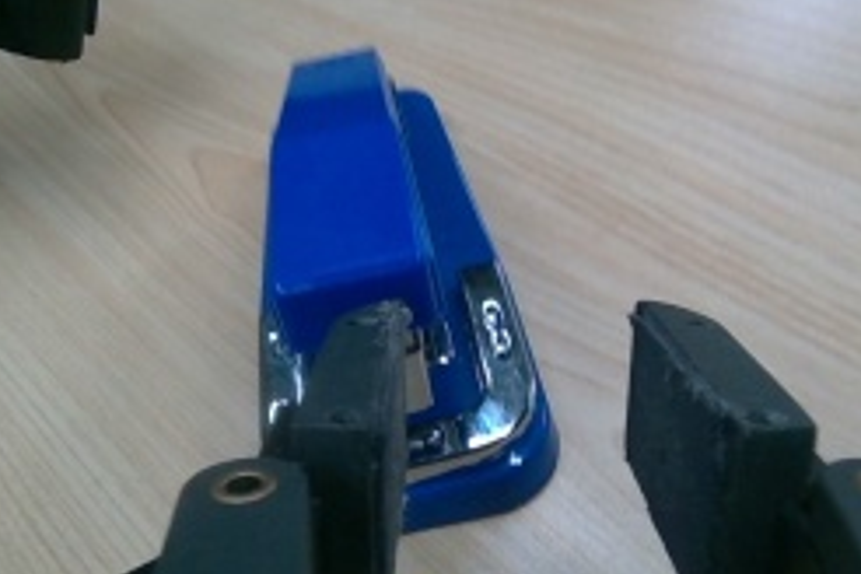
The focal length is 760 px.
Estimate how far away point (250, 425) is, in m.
0.165
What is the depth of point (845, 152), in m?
0.202
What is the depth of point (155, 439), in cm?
16.5
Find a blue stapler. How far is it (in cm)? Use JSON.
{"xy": [376, 232], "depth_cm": 12.5}
